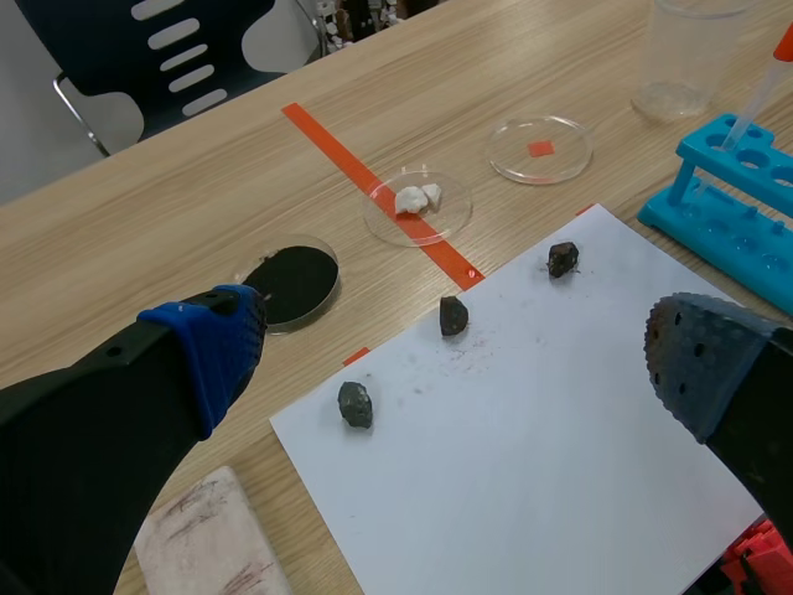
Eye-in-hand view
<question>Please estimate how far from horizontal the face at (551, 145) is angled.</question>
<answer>about 0 degrees</answer>
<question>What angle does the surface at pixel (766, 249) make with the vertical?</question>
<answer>about 86 degrees</answer>
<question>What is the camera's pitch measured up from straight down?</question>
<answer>about 37 degrees</answer>
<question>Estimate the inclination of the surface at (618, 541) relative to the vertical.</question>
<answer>about 89 degrees</answer>
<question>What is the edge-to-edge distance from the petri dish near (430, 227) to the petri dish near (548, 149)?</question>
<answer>about 3.7 centimeters</answer>
